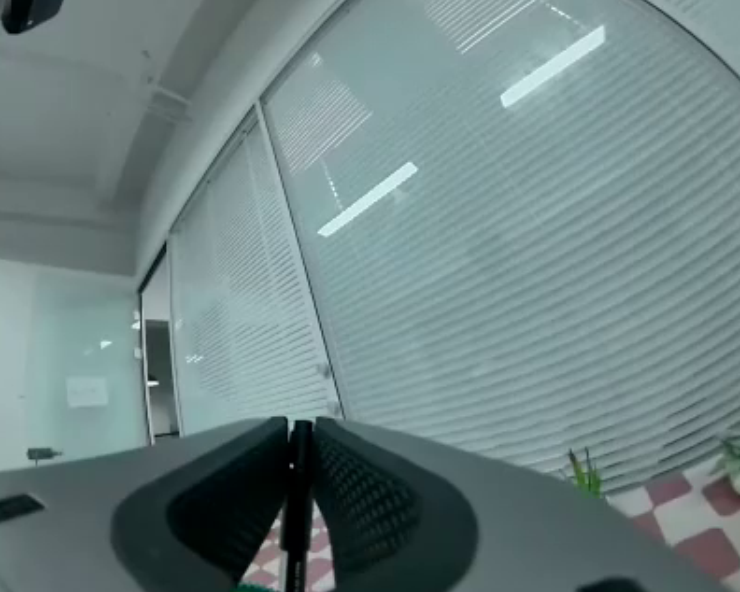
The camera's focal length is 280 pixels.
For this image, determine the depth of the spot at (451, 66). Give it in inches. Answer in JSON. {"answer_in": 22.5}
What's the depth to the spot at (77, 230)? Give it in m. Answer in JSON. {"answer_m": 1.586}
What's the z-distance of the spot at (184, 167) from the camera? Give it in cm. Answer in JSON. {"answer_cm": 143.9}
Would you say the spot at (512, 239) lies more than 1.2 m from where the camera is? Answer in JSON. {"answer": false}
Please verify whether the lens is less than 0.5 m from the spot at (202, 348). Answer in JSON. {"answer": false}
